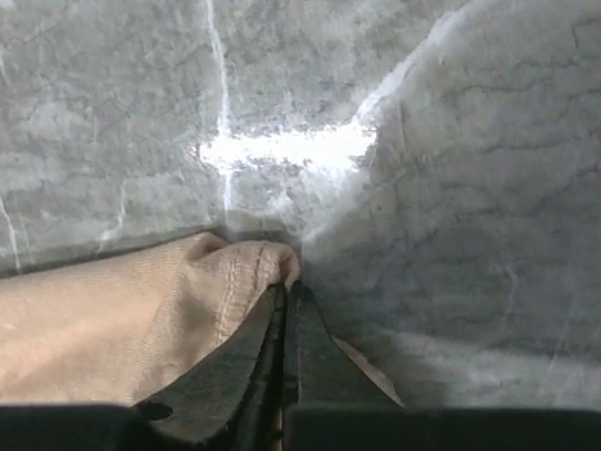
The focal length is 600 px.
Prompt: Quick one: depth of point (563, 196) in millimetres?
Response: 111

Prompt: Tell me how far it is between point (340, 63) and point (529, 341). Use millimetres.
Response: 73

Prompt: Say the depth of point (529, 341). Use millimetres.
Response: 131

